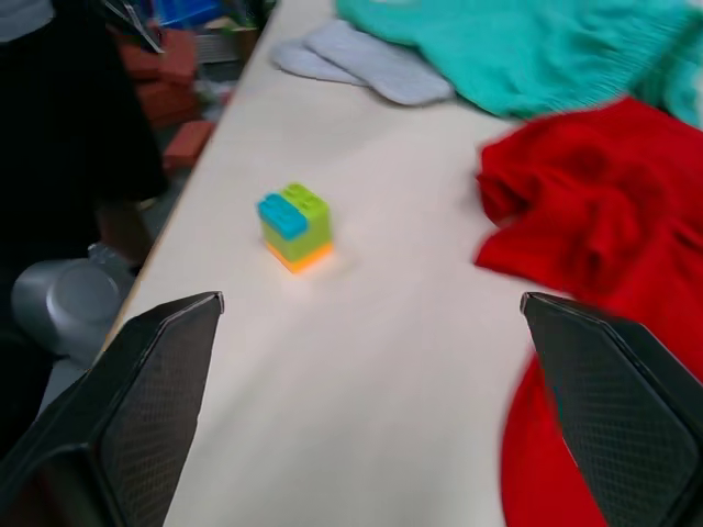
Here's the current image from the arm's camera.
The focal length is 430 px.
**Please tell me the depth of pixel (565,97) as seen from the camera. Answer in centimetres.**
about 34.0 centimetres

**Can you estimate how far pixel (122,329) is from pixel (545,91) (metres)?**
about 0.378 metres

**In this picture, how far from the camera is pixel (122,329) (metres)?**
about 0.071 metres

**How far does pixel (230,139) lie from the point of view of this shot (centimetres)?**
about 34.5 centimetres

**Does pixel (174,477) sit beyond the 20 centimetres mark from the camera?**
no

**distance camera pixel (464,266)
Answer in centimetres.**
about 25.1 centimetres

